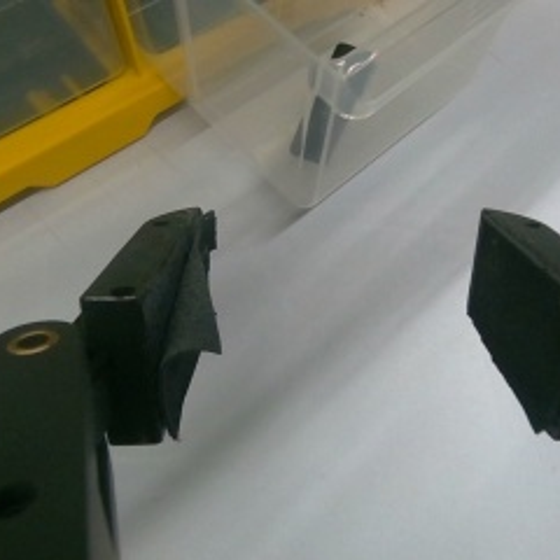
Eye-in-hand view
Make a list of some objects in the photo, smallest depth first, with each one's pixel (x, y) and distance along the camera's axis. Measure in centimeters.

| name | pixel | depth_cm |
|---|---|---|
| black plastic part | [148, 318] | 8.8 |
| clear plastic bin | [316, 89] | 15.7 |

